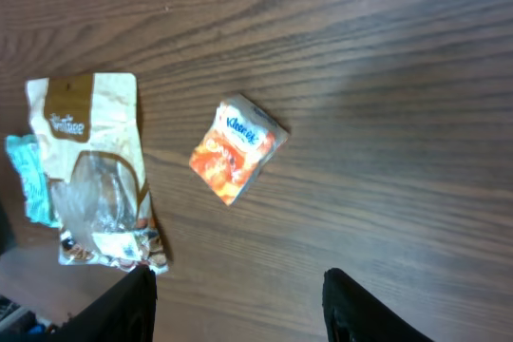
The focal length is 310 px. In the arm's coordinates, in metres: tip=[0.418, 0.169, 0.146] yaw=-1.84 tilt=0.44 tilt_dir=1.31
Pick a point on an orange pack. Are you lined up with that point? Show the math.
Orange pack: at (242, 141)
Going straight down, the gripper lands at: (339, 137)
Error right in the picture ≈ -0.062 m
Error up in the picture ≈ -0.004 m
Picture right, in the arm's axes = (cos(yaw), sin(yaw)) = (cos(-1.84), sin(-1.84)) = (-0.266, -0.964)
Picture up, in the arm's axes = (-sin(yaw), cos(yaw)) = (0.964, -0.266)
Move = error right × picture right + error up × picture up = -0.062 × (-0.266, -0.964) + (-0.004) × (0.964, -0.266) = (0.013, 0.061) m
New position = tip + move = (0.418, 0.169) + (0.013, 0.061) = (0.431, 0.230) m
Distance to move = √(0.013² + 0.061²) = 0.062 m
Lined up (within 0.02 m)? 0.062 ≥ 0.02, so no
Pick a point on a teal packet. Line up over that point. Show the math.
Teal packet: at (23, 150)
Going straight down, the gripper lands at: (339, 137)
Error right in the picture ≈ -0.380 m
Error up in the picture ≈ -0.071 m
Picture right, in the arm's axes = (cos(yaw), sin(yaw)) = (cos(-1.84), sin(-1.84)) = (-0.266, -0.964)
Picture up, in the arm's axes = (-sin(yaw), cos(yaw)) = (0.964, -0.266)
Move = error right × picture right + error up × picture up = -0.380 × (-0.266, -0.964) + (-0.071) × (0.964, -0.266) = (0.033, 0.385) m
New position = tip + move = (0.418, 0.169) + (0.033, 0.385) = (0.451, 0.554) m
Distance to move = √(0.033² + 0.385²) = 0.386 m
Lined up already (within 0.02 m)? 0.386 ≥ 0.02, so no
